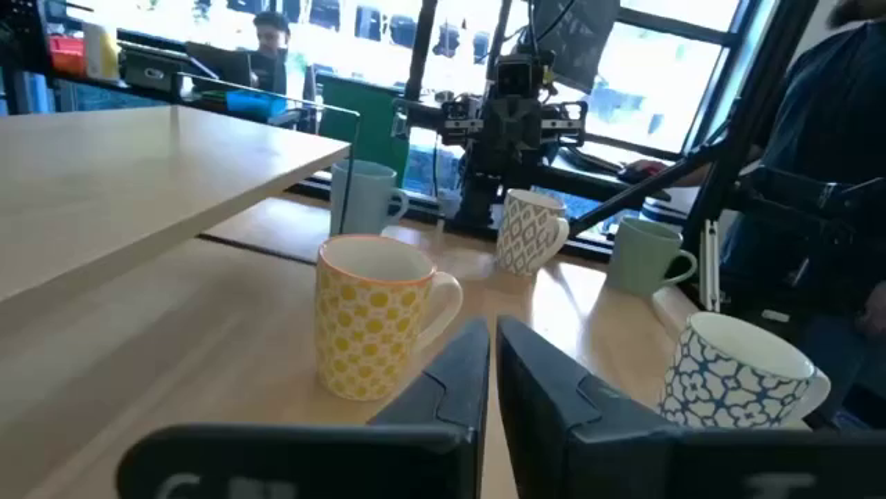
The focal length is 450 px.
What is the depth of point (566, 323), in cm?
53.2
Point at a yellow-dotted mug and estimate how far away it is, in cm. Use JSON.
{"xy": [355, 341], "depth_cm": 31.2}
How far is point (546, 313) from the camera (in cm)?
54.4
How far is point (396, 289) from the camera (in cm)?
29.5
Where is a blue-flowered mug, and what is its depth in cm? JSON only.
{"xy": [742, 381], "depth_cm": 30.2}
